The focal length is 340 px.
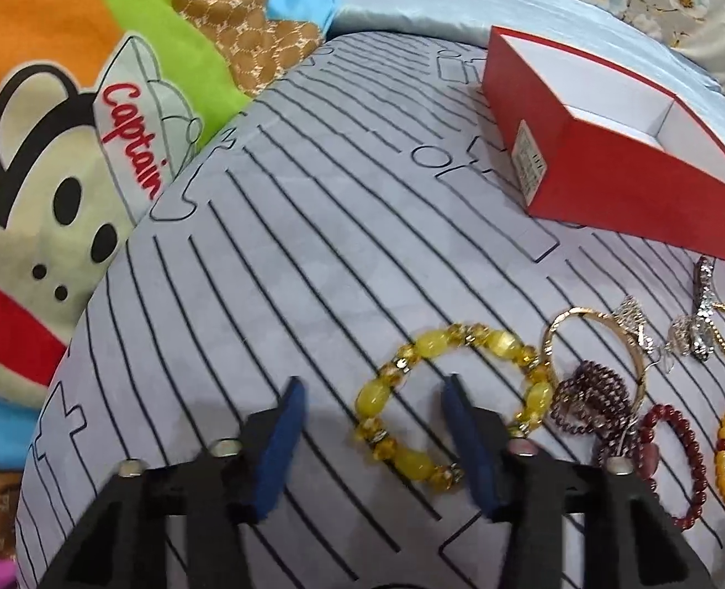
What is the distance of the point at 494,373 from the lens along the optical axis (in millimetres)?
128

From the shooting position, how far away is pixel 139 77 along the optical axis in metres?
0.145

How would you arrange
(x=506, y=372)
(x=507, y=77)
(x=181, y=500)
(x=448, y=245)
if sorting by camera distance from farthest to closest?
(x=507, y=77)
(x=448, y=245)
(x=506, y=372)
(x=181, y=500)

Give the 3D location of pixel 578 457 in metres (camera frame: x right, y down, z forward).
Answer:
(0.088, 0.067, 0.106)

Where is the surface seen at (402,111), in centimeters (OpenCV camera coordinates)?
(2.9, -13.7, 22.7)

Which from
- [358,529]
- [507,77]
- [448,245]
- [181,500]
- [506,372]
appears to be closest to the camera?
[181,500]

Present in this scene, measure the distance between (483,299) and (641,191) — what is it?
12.0cm

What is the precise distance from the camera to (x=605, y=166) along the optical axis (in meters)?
0.131

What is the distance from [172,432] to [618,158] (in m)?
0.240

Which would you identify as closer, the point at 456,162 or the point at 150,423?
the point at 150,423

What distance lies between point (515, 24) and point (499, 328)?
0.471m

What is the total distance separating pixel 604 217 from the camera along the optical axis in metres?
0.159

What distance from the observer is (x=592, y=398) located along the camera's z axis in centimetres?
11.4

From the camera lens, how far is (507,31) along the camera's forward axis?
21.0cm

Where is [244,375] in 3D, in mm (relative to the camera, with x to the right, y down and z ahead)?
(-47, 32, 128)

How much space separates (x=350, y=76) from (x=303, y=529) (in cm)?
32.4

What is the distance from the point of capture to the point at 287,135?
208 millimetres

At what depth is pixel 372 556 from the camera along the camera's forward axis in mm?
93

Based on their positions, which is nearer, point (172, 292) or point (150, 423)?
point (150, 423)

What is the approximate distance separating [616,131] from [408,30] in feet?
1.146

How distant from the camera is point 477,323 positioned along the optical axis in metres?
0.137

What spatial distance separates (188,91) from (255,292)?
167 millimetres

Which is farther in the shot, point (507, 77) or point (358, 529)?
point (507, 77)
